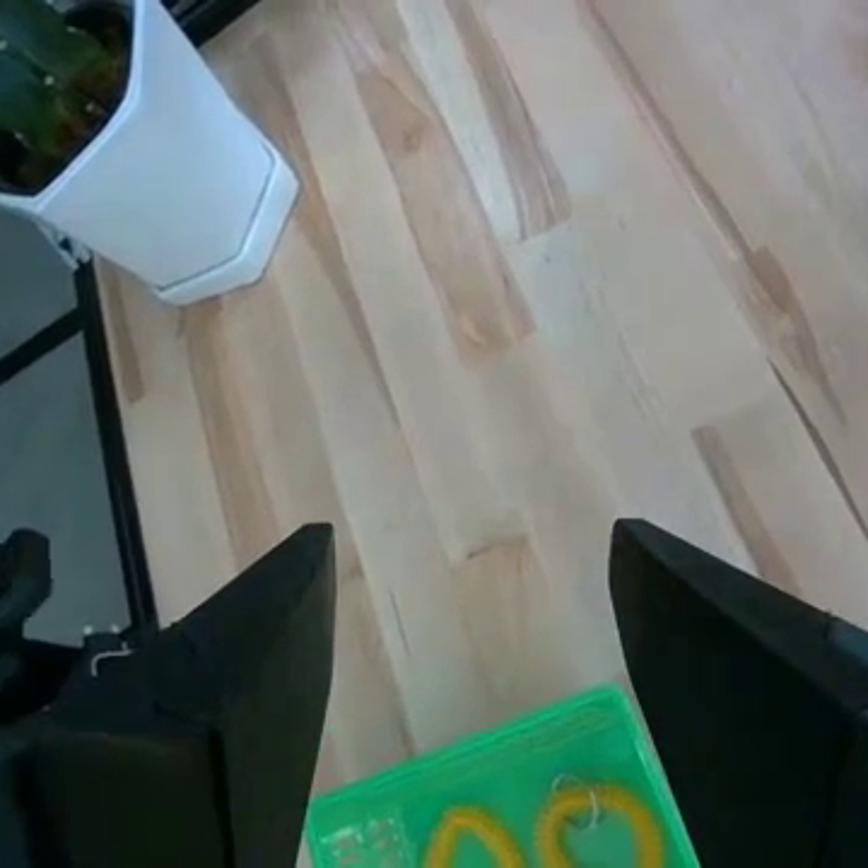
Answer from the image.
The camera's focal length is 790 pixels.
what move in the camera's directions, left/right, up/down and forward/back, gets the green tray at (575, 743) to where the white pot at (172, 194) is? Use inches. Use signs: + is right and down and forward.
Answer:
[-7.8, -10.3, 3.0]
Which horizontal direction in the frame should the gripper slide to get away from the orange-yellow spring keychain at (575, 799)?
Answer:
left
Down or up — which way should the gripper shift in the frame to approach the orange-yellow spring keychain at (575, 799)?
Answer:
down
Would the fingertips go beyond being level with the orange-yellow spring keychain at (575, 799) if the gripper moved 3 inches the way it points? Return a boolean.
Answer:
false
